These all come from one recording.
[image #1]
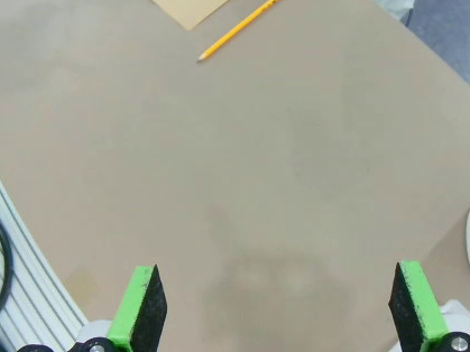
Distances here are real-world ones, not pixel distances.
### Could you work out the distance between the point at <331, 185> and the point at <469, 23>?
61.8 in

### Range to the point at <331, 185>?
19.2 in

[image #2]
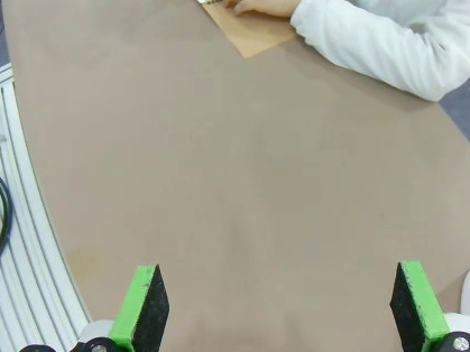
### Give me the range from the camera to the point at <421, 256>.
19.4 in

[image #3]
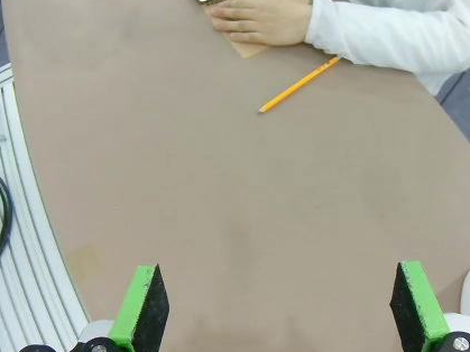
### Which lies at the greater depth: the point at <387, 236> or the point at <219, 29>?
The point at <219, 29>

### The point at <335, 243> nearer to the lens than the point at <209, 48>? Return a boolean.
True

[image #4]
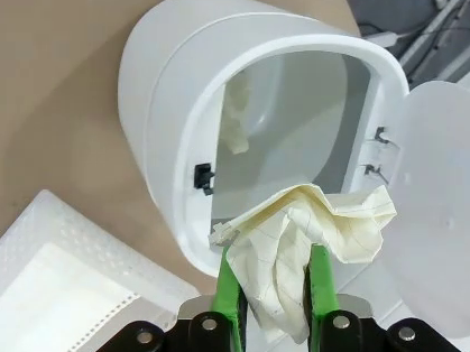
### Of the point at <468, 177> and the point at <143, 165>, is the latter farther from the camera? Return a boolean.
True

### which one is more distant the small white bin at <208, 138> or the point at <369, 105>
The point at <369, 105>

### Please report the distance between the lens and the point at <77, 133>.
10.9 in

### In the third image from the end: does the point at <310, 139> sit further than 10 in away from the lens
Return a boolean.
True

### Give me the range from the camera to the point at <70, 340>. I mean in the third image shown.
22.1 in

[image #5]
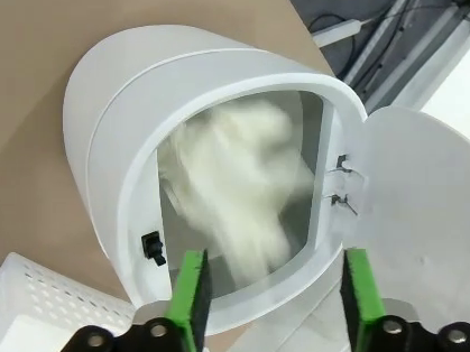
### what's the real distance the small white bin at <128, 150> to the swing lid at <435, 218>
4.7 in

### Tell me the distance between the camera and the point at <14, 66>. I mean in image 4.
9.2 in

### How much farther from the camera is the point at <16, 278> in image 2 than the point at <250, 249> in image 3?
4.3 in

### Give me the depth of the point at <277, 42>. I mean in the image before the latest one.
5.9 in

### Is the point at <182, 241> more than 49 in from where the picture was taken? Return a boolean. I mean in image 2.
False

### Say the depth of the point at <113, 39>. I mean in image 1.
22.4 in

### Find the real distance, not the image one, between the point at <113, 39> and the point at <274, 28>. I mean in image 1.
9.4 in

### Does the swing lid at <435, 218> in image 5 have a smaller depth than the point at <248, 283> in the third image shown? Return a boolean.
True

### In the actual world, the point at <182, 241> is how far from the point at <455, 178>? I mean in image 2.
15.7 in

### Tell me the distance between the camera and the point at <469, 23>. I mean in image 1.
60.5 in

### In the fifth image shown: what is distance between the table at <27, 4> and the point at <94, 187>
5.0 in

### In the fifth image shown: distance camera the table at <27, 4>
8.0 in

